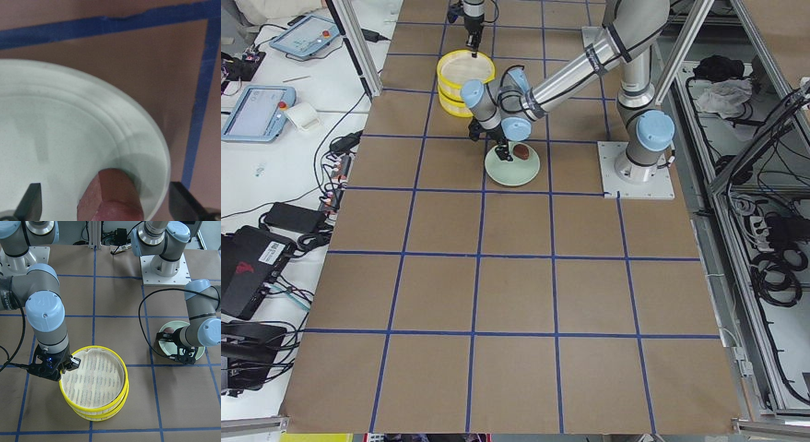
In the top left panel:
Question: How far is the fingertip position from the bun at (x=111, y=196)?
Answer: 1.8 centimetres

